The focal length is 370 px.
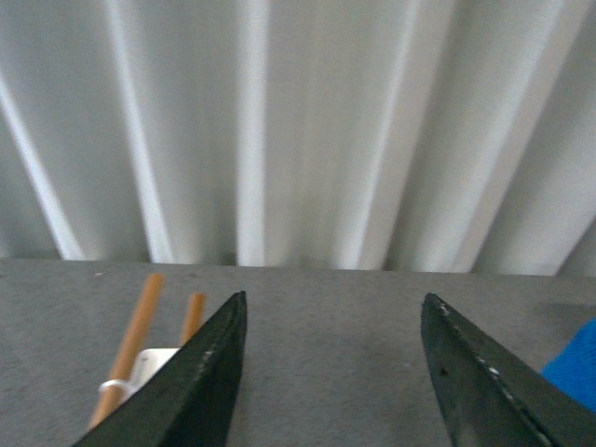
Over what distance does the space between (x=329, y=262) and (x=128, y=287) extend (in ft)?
1.062

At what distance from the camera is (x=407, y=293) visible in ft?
1.941

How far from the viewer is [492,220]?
577 mm

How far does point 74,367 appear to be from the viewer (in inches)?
17.04

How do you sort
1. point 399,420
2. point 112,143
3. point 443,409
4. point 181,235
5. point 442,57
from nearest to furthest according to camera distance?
point 443,409, point 399,420, point 442,57, point 112,143, point 181,235

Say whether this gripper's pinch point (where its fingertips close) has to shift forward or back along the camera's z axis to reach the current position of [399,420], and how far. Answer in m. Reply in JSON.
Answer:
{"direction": "forward", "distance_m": 0.310}

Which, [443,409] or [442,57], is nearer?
[443,409]

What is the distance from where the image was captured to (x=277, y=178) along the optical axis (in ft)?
1.697

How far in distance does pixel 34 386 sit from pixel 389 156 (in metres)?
0.503

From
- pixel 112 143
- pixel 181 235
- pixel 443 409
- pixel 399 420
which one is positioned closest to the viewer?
pixel 443 409

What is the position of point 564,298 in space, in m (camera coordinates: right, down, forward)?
(0.445, 0.116, 0.614)

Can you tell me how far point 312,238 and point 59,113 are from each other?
1.300ft

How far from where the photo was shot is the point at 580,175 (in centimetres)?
53.8

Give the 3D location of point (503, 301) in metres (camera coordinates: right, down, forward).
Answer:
(0.331, 0.117, 0.596)

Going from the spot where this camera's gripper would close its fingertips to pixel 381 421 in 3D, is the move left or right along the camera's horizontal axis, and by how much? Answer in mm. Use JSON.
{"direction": "right", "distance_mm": 83}

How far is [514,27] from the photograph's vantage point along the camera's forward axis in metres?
0.413

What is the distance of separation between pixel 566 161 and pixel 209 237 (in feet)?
1.801

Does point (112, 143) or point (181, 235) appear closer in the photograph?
point (112, 143)

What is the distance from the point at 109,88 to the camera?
1.516 feet

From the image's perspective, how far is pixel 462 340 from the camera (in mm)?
78

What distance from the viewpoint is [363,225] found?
1.858ft

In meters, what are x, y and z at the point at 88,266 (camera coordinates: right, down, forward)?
(-0.330, 0.059, 0.580)

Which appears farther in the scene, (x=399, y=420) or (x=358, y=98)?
(x=358, y=98)

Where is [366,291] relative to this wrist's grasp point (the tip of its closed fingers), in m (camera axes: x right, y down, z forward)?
(0.100, 0.077, 0.488)

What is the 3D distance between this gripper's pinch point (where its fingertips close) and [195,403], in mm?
48

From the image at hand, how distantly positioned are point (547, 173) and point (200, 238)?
1.770 ft

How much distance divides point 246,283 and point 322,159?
223mm
